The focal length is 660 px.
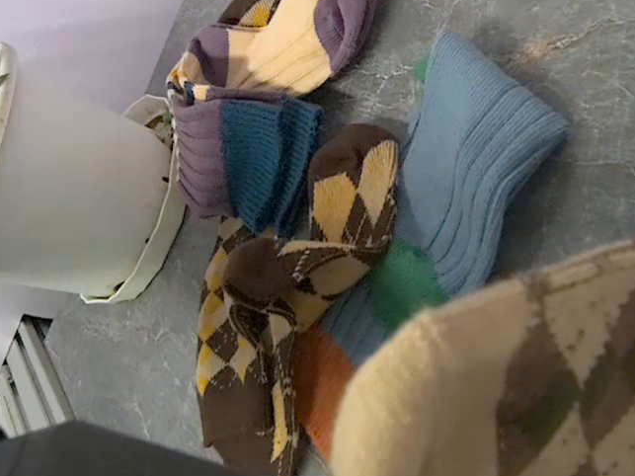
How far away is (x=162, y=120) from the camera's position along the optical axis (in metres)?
0.546

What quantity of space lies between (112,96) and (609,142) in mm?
504

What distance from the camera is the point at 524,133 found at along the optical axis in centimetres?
26.1

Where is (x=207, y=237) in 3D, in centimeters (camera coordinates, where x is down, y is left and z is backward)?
(-0.4, 7.5, -46.7)

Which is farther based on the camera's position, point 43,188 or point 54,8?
point 54,8

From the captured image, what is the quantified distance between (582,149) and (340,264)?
113 mm

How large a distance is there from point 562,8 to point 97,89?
0.473 meters

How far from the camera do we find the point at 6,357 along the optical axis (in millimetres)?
695

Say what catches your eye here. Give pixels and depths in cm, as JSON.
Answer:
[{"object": "dark brown-yellow argyle sock", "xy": [285, 272], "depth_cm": 29.4}, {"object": "cream striped sock", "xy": [295, 37], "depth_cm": 39.3}, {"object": "blue sock", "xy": [471, 148], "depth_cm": 27.4}]

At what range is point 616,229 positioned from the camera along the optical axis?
245mm

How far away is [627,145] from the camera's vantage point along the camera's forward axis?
0.247 meters

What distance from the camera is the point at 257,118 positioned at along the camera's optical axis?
379 millimetres

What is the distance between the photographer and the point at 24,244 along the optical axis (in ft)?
1.481

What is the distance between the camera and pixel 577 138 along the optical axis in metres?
0.264

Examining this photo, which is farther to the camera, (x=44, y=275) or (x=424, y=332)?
(x=44, y=275)

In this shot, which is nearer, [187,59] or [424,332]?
[424,332]

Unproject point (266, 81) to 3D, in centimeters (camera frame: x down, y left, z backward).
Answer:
(-9.5, 3.2, -41.6)

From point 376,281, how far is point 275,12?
0.197 m
